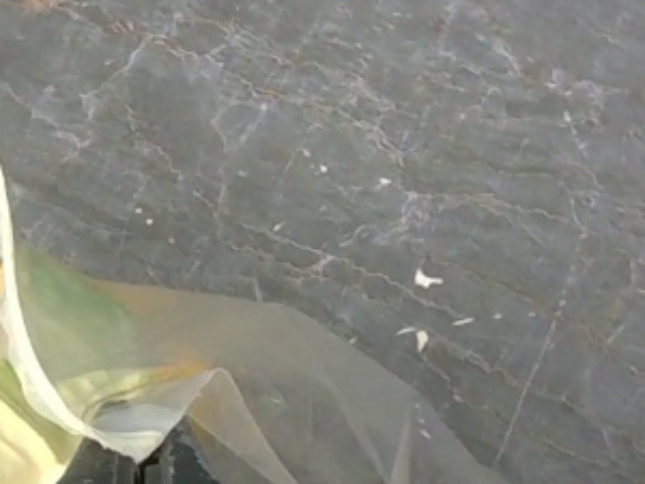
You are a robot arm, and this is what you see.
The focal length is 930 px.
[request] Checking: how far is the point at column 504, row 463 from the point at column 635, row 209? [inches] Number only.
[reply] 4.5
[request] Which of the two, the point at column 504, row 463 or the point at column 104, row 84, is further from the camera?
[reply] point at column 104, row 84
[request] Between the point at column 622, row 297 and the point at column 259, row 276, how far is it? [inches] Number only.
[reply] 5.5
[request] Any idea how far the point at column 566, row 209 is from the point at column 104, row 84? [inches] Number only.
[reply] 8.2
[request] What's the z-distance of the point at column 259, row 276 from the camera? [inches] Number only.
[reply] 15.2
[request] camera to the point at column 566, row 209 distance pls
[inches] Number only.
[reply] 15.5
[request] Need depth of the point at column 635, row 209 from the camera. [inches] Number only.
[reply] 15.5
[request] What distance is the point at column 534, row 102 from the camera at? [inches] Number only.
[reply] 16.3
